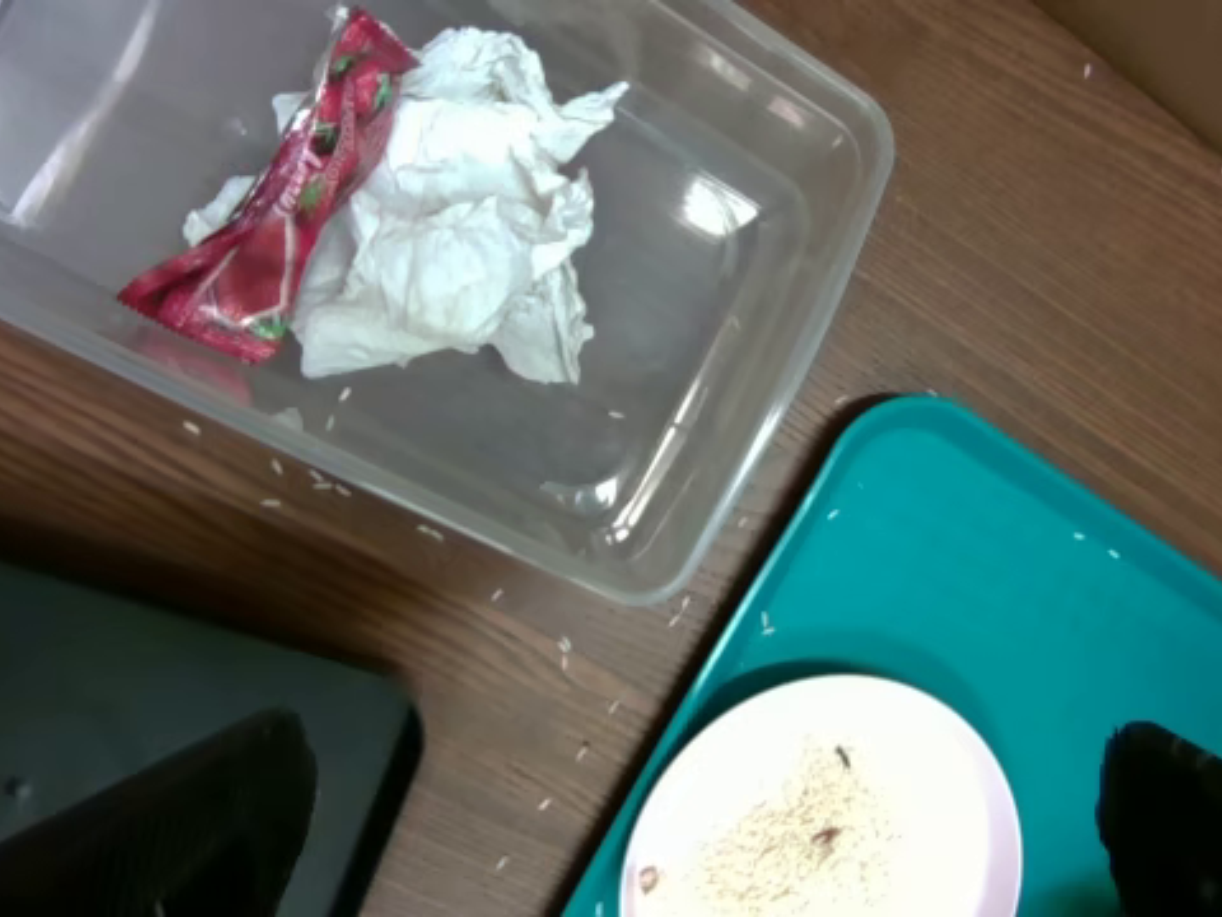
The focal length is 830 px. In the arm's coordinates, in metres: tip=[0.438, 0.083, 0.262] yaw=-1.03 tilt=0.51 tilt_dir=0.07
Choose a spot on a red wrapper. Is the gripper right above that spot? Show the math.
Red wrapper: pixel (217, 294)
Where the gripper would land: (571, 559)
Error right in the image ≈ -0.121 m
Error up in the image ≈ 0.090 m
Image right, in the arm's axes = (cos(yaw), sin(yaw)) = (cos(-1.03), sin(-1.03)) = (0.515, -0.857)
Image up, in the arm's axes = (-sin(yaw), cos(yaw)) = (0.857, 0.515)
Move = error right × image right + error up × image up = -0.121 × (0.515, -0.857) + 0.090 × (0.857, 0.515) = (0.015, 0.150) m
Goal = tip + move = (0.438, 0.083) + (0.015, 0.150) = (0.453, 0.233) m
Distance to move = √(0.015² + 0.150²) = 0.151 m
Lined up (within 0.02 m)? 0.151 ≥ 0.02, so no
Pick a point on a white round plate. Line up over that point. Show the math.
White round plate: pixel (907, 737)
Where the gripper would land: (571, 559)
Error right in the image ≈ 0.161 m
Error up in the image ≈ -0.095 m
Image right, in the arm's axes = (cos(yaw), sin(yaw)) = (cos(-1.03), sin(-1.03)) = (0.515, -0.857)
Image up, in the arm's axes = (-sin(yaw), cos(yaw)) = (0.857, 0.515)
Move = error right × image right + error up × image up = 0.161 × (0.515, -0.857) + (-0.095) × (0.857, 0.515) = (0.002, -0.187) m
Goal = tip + move = (0.438, 0.083) + (0.002, -0.187) = (0.440, -0.104) m
Distance to move = √(0.002² + (-0.187)²) = 0.187 m
Lined up already (within 0.02 m)? 0.187 ≥ 0.02, so no
